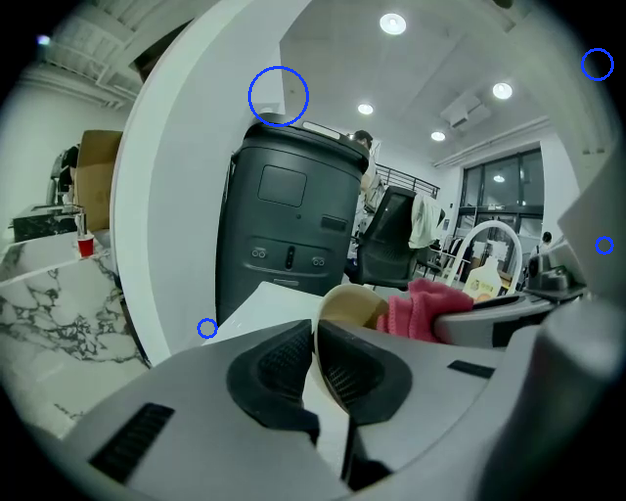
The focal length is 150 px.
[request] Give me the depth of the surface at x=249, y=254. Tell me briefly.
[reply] 51.9 cm, roughly.
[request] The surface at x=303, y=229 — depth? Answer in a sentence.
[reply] The depth is 54.5 cm.
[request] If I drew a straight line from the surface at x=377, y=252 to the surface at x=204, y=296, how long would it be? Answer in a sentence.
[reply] That's roughly 91.4 cm.
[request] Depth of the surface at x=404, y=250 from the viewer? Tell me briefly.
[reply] Close to 92.2 cm.
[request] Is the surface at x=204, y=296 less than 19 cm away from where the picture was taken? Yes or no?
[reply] No.
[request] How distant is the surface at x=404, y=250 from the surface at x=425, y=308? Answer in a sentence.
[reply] The distance is about 95.6 cm.
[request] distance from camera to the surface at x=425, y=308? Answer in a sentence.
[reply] That's 11.9 cm.
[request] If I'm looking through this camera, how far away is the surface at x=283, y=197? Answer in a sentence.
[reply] The depth is 49.8 cm.
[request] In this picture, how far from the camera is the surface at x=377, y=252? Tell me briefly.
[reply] About 89.5 cm.
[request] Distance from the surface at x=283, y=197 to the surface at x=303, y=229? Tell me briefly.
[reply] 13.8 cm
